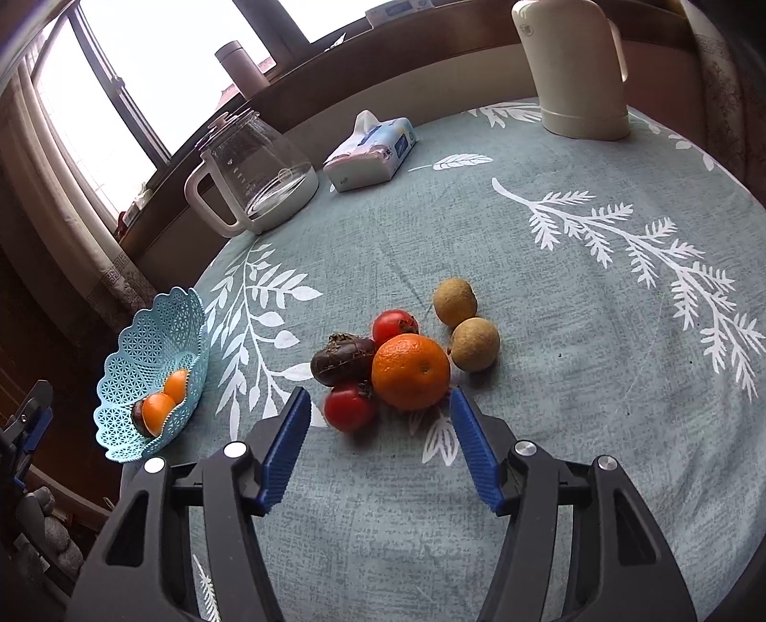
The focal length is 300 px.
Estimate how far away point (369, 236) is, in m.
0.274
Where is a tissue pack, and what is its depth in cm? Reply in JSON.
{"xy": [368, 158], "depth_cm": 32.8}
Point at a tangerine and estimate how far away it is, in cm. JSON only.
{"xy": [411, 366], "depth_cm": 13.5}
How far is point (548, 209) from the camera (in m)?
0.192
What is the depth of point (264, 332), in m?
0.263
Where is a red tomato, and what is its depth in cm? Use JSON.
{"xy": [392, 322], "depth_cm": 17.1}
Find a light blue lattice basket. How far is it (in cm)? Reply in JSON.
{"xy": [166, 338], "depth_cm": 31.1}
